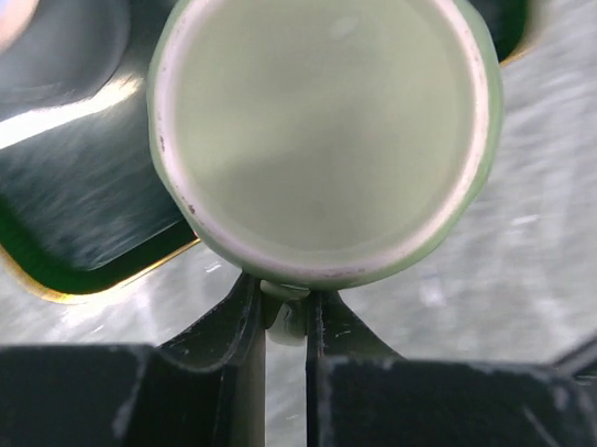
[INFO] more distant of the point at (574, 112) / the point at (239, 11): point at (574, 112)
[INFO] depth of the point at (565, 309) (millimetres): 342
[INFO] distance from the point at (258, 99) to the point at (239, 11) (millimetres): 19
